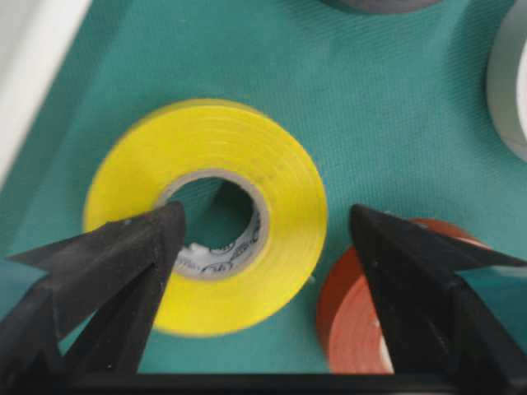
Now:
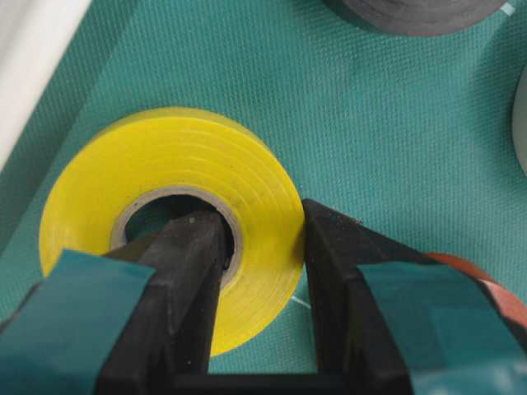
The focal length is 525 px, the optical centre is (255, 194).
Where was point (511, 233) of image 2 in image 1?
[493, 196]
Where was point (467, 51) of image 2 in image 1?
[439, 26]
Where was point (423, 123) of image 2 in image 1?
[402, 95]
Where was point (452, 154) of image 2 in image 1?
[431, 123]
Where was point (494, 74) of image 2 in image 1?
[466, 47]
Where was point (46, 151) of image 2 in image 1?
[57, 137]
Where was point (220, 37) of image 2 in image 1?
[210, 25]
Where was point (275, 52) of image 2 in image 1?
[261, 36]
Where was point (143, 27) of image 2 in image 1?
[140, 19]
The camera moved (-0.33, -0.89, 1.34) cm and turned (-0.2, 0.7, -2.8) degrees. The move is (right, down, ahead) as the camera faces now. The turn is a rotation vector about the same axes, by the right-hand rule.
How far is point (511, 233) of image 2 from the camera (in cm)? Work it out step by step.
In image 1: (493, 196)
Lens distortion: small
With the camera's turn undone = (493, 196) rotated by (0.2, -0.7, 2.8) degrees = (485, 206)
Disparity in y = 206 - 233 = -27 px
Pixels from centre = 206 - 194 = 12 px
Depth = (focal length * move down - pixels from centre * move ahead) / disparity = (525 * (-0.89) - 12 * 1.34) / (-27) = (-467.25 - 16.08) / (-27) = -483.33 / (-27) = 17.9 cm
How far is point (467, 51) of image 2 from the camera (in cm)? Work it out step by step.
In image 1: (439, 26)
Lens distortion: small
With the camera's turn undone = (439, 26) rotated by (0.2, -0.7, 2.8) degrees = (440, 34)
Disparity in x = 440 - 467 = -27 px
Pixels from centre = 440 - 255 = 185 px
Depth = (focal length * move right - pixels from centre * move ahead) / disparity = (525 * (-0.33) - 185 * 1.34) / (-27) = (-173.25 - 247.9) / (-27) = -421.15 / (-27) = 15.6 cm
